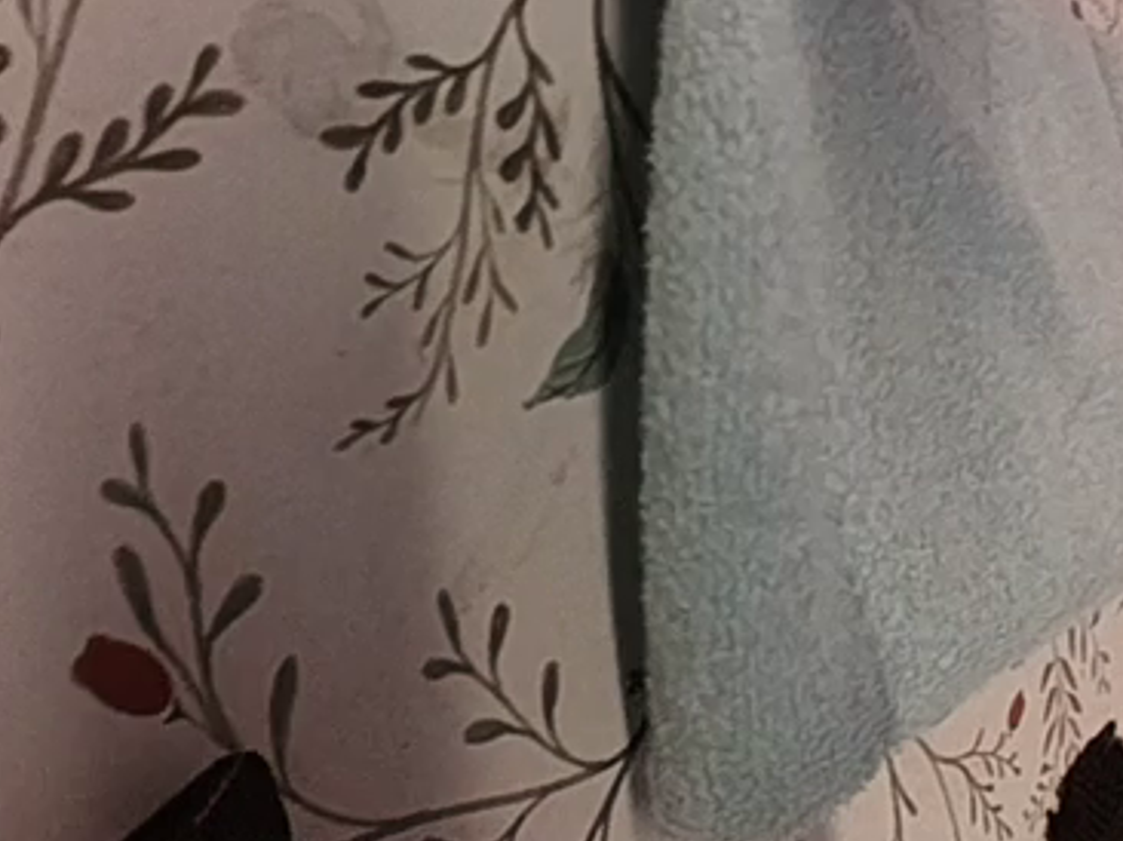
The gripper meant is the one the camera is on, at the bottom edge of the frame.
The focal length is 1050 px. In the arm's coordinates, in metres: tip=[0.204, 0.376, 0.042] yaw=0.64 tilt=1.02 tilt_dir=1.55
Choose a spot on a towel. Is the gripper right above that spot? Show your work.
Towel: pixel (952, 366)
Where the gripper would land: (482, 776)
Gap right in the picture ≈ 0.102 m
Gap up in the picture ≈ 0.064 m
Picture right, in the arm's axes = (cos(yaw), sin(yaw)) = (cos(0.64), sin(0.64)) = (0.802, 0.597)
Picture up, in the arm's axes = (-sin(yaw), cos(yaw)) = (-0.597, 0.802)
Move = gap right * picture right + gap up * picture up = 0.102 * (0.802, 0.597) + 0.064 * (-0.597, 0.802) = (0.044, 0.112) m
Target = tip + move = (0.204, 0.376) + (0.044, 0.112) = (0.248, 0.488) m
Length of the move = sqrt(0.044^2 + 0.112^2) = 0.120 m
Lined up (within 0.02 m)? 0.120 >= 0.02, so no
